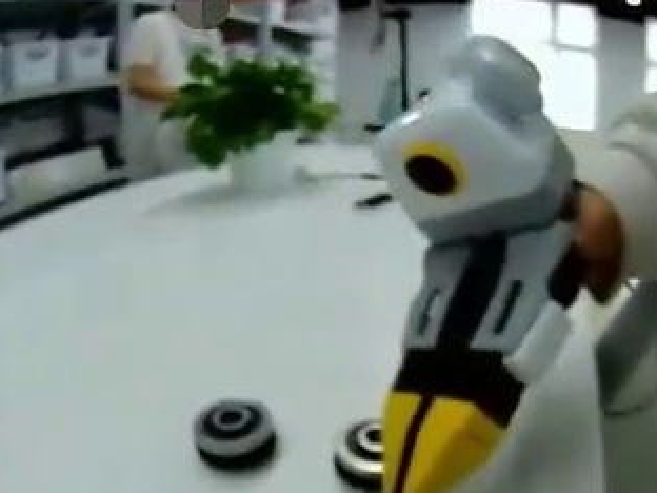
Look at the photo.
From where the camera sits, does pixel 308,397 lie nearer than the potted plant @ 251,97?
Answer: yes
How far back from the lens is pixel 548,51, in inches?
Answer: 165.2 in
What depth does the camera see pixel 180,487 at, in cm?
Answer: 18.7 cm
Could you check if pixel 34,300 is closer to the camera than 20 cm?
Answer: no
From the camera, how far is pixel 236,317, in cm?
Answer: 36.8 cm
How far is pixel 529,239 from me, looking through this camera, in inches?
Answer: 7.0 in
